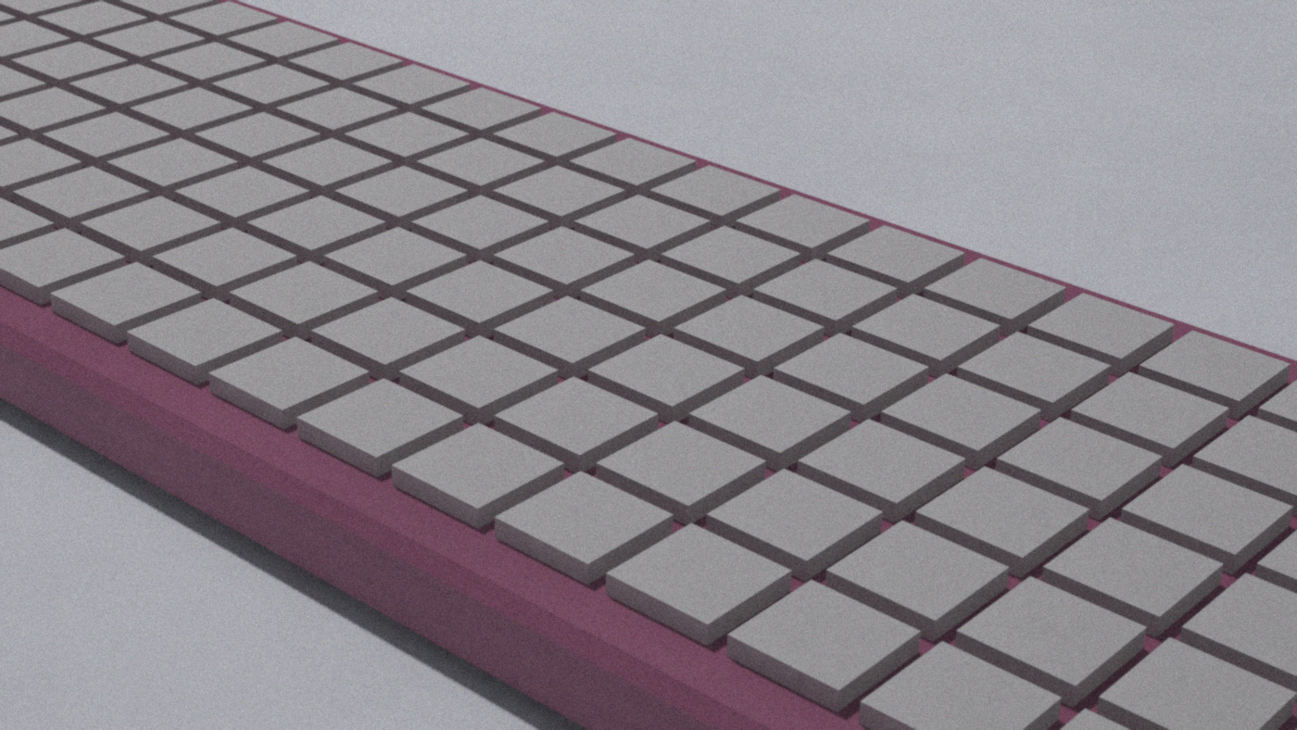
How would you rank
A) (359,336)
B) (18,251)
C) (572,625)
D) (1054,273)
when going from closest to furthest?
(572,625) < (359,336) < (18,251) < (1054,273)

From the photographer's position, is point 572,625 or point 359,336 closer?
point 572,625

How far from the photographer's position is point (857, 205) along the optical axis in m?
0.406

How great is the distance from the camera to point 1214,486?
0.918 ft

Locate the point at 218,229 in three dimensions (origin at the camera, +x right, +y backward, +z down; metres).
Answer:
(-0.071, -0.349, -0.022)

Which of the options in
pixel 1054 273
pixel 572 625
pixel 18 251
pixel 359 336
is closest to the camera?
pixel 572 625

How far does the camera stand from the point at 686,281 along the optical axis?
333mm

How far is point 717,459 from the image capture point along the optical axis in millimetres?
283

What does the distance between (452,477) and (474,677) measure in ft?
0.088

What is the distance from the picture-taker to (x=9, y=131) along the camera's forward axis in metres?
0.383

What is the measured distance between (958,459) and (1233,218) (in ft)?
0.475

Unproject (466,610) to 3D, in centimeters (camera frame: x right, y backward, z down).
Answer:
(-2.2, -26.3, 3.0)

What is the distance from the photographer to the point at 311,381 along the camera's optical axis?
0.984 feet

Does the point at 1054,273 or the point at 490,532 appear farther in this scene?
the point at 1054,273

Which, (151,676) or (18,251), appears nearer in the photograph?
(151,676)

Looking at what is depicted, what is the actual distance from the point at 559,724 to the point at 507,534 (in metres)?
0.025

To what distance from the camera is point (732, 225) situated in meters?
0.360

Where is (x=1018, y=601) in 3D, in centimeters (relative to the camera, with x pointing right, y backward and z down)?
(4.4, -25.4, 2.8)

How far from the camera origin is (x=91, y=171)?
1.203ft

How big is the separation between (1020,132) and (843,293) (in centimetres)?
12.8

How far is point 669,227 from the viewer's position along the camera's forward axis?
352mm

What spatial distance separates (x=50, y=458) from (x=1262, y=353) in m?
0.182

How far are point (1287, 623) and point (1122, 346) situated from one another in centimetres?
7.3
